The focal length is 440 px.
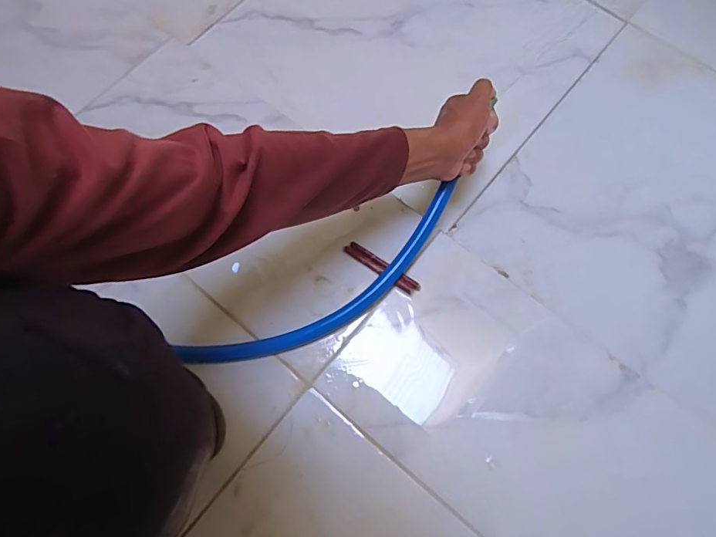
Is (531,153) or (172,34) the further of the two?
(172,34)

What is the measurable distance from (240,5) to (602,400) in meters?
0.770

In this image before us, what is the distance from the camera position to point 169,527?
0.168m

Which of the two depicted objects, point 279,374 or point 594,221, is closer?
point 279,374

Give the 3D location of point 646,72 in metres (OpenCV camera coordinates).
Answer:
(0.451, -0.306, 0.671)

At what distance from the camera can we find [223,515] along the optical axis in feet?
1.552

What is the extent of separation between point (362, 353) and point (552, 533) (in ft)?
0.878

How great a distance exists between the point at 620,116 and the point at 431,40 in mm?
309

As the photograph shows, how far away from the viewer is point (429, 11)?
0.709 metres

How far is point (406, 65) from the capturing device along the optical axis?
0.671m

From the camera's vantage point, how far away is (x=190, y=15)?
710 mm

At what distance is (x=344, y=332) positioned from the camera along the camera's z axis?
0.523 metres

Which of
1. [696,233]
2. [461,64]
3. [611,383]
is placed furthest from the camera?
[461,64]

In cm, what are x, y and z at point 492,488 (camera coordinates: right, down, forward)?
(14.2, 23.2, 46.0)

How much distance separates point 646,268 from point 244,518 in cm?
56.9

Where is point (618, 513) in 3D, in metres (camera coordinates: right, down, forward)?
(0.264, 0.248, 0.436)

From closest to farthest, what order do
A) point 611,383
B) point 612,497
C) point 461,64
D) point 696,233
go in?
point 612,497, point 611,383, point 696,233, point 461,64

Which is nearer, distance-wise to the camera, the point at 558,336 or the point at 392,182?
the point at 392,182

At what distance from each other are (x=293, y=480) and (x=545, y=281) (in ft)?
1.261

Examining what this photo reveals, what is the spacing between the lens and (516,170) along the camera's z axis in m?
0.615

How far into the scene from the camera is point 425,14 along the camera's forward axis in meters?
0.707

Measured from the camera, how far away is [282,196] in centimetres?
37.5

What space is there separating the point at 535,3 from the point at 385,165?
517 millimetres
